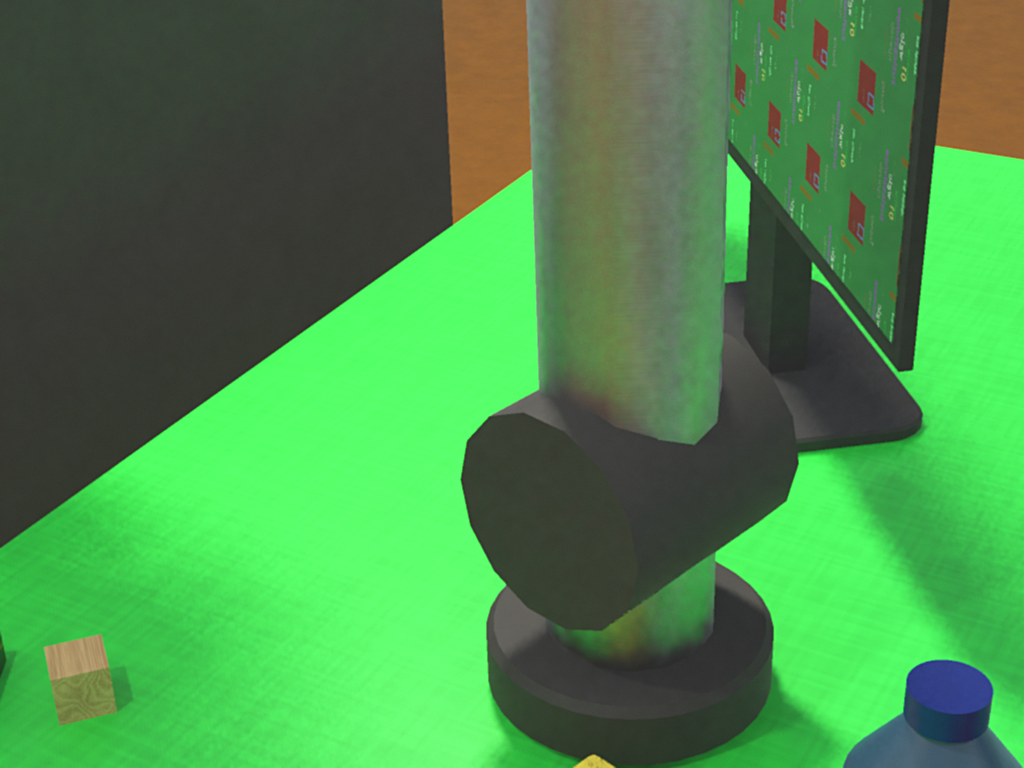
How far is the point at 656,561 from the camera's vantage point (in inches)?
28.60

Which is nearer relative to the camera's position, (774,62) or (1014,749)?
(1014,749)

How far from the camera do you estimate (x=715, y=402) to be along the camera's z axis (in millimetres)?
747

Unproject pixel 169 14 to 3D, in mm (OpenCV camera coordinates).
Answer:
(-261, -282, 1300)

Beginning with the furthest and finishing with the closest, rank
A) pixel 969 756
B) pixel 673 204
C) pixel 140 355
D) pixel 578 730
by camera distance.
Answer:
pixel 140 355 → pixel 578 730 → pixel 673 204 → pixel 969 756

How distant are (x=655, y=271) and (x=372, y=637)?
0.28m

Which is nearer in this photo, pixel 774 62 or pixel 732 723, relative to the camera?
pixel 732 723

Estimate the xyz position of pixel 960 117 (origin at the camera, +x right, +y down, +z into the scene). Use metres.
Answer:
(1.017, -0.605, 3.867)

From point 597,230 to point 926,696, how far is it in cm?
22.4

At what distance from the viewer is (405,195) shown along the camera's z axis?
1.66 m

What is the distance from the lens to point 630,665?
78.9 cm

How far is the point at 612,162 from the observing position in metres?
0.67

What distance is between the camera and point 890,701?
0.82 metres

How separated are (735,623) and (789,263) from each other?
30.6 centimetres

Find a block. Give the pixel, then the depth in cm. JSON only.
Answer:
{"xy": [80, 679], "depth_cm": 81.4}

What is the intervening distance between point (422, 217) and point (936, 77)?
98.0 cm

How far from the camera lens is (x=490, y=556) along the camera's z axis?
31.05 inches

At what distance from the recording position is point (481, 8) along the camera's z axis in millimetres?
4708
